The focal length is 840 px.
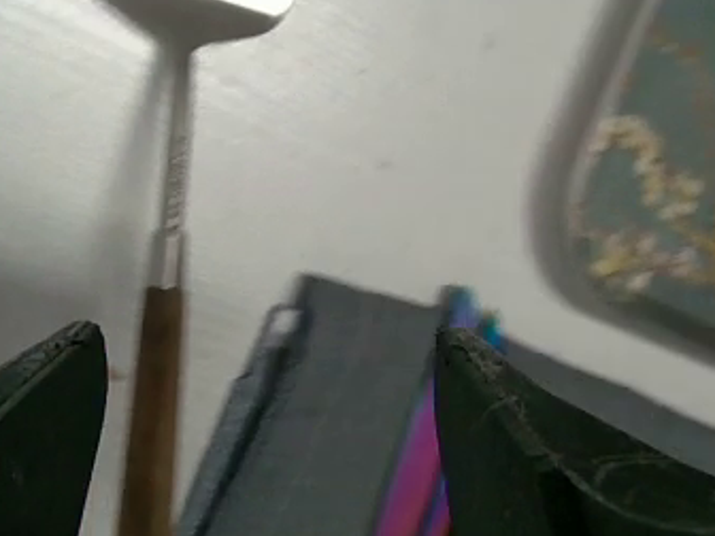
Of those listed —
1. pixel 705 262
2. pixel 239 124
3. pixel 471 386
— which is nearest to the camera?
pixel 471 386

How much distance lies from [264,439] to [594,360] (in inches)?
5.26

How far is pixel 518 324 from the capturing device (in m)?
0.294

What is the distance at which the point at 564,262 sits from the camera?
0.296 metres

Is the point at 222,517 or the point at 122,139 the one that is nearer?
the point at 122,139

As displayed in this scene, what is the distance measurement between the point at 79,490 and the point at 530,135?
0.194m

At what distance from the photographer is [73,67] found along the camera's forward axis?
0.207 m

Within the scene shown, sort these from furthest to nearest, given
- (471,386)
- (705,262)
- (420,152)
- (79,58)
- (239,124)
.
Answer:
(705,262) → (420,152) → (239,124) → (79,58) → (471,386)

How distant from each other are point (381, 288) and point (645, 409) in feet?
0.422

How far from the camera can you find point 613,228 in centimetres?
30.0

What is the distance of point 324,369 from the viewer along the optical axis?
0.249 m

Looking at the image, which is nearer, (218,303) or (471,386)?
(471,386)

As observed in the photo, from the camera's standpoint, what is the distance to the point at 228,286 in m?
0.241

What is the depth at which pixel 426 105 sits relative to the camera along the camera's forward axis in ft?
0.843

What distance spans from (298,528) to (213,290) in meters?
0.082

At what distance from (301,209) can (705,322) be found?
0.585 ft

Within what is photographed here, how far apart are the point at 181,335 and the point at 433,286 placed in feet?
0.330

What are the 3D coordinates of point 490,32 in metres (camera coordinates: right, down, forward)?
(0.041, -0.073, 0.261)

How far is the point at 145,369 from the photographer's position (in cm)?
19.4

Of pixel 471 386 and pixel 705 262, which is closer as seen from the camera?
pixel 471 386

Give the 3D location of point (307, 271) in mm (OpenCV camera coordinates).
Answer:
(-15, 1, 252)

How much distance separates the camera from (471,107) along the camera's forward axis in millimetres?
264

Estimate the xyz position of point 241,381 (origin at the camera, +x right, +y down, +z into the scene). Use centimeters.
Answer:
(-3.5, 3.4, 24.8)
